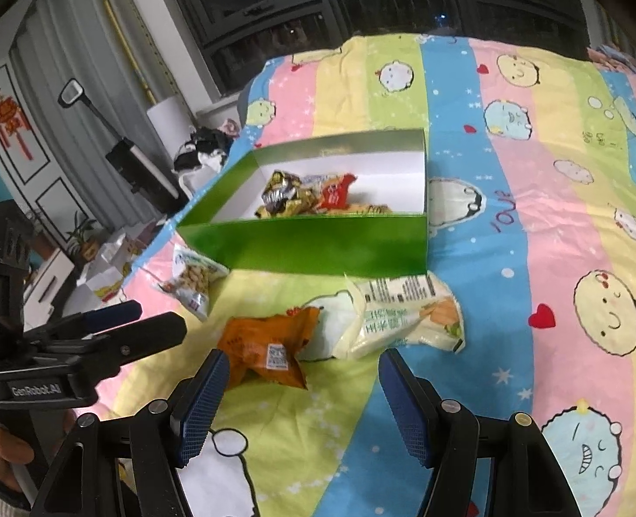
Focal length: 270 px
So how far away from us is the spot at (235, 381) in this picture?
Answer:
Somewhere near 7.2 inches.
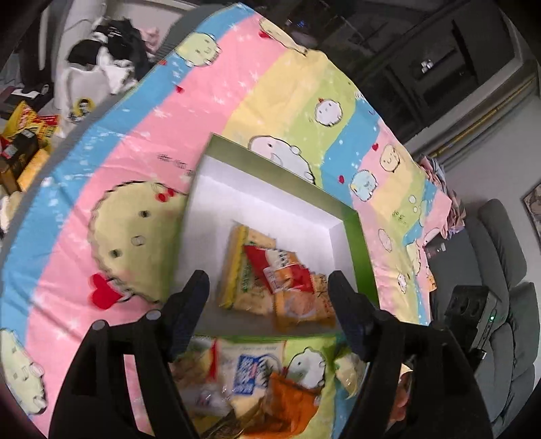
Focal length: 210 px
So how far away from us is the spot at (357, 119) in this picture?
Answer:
Somewhere near 18.5 inches.
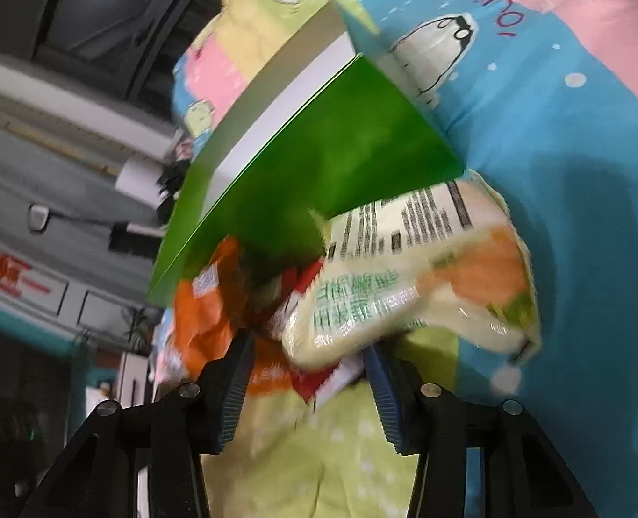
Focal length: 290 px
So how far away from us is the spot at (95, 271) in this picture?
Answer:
Somewhere near 66.2 inches.
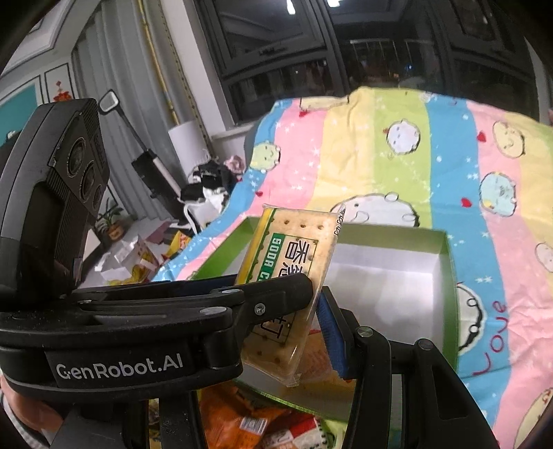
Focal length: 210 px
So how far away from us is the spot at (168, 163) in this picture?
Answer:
Somewhere near 50.1 inches.
